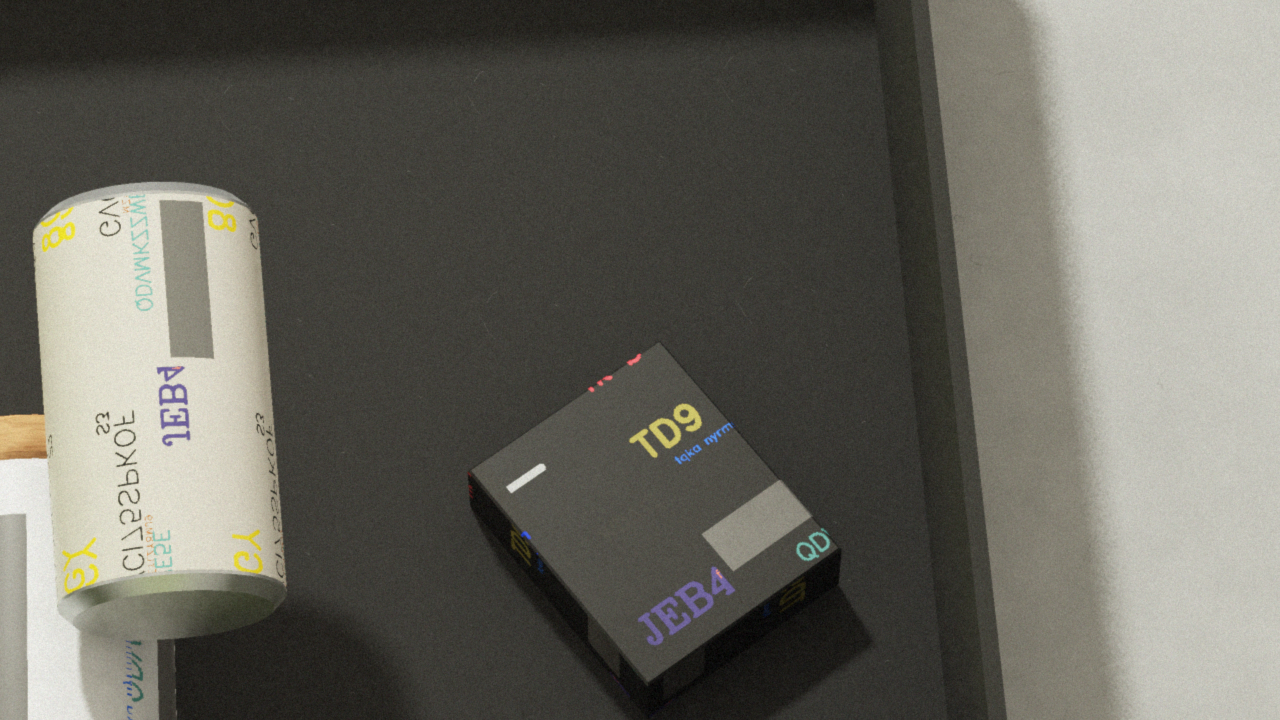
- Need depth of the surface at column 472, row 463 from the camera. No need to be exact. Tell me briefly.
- It's 5 feet away.
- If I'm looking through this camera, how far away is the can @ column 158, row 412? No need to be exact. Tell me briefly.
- Maybe 4 feet.
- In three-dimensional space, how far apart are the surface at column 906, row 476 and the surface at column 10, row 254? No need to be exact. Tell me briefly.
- I'd say 1 foot.
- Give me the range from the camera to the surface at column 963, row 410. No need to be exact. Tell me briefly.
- It's roughly 5 feet from the lens.
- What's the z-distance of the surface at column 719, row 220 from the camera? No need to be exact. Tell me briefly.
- Estimated at 5 feet.
